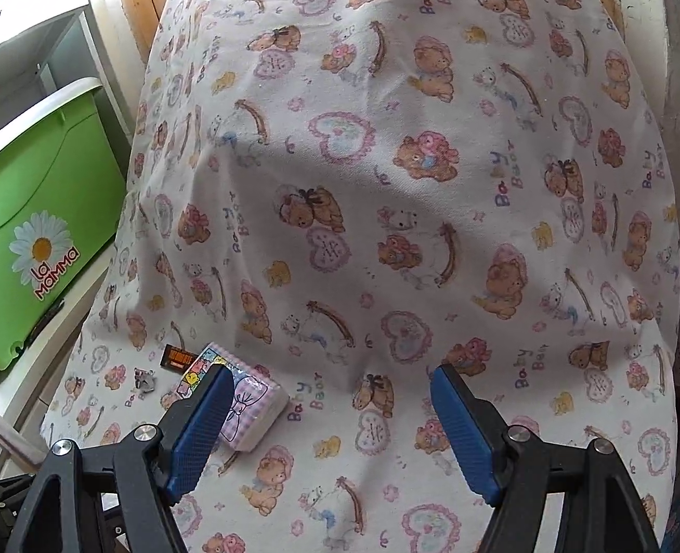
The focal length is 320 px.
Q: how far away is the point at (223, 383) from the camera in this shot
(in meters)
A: 0.098
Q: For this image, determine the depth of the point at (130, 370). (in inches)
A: 10.3
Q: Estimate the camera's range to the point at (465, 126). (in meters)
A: 0.148
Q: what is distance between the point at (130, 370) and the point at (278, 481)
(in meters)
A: 0.198
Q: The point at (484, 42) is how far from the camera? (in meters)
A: 0.144
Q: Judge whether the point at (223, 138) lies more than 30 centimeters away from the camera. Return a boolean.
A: false
